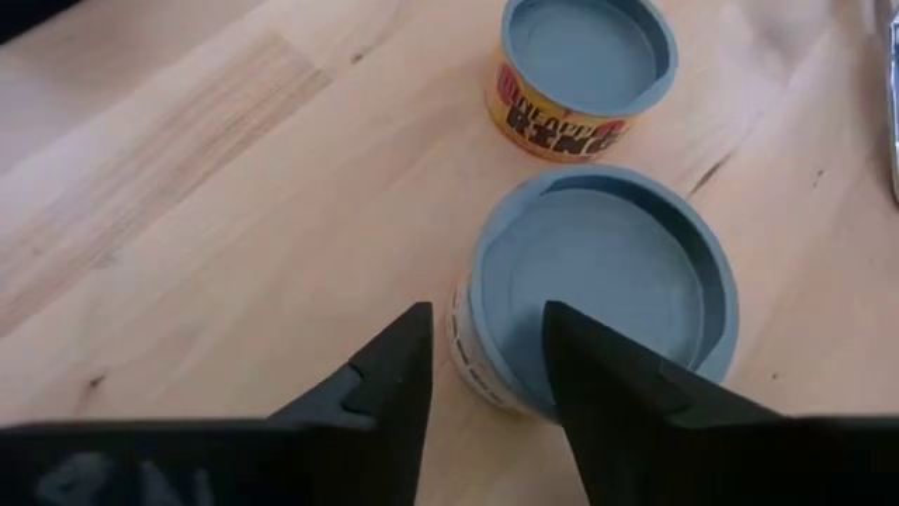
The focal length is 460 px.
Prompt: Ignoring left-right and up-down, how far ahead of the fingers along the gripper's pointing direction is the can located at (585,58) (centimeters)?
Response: Approx. 8.3 centimeters.

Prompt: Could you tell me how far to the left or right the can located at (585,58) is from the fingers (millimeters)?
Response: My estimate is 39 millimeters right.

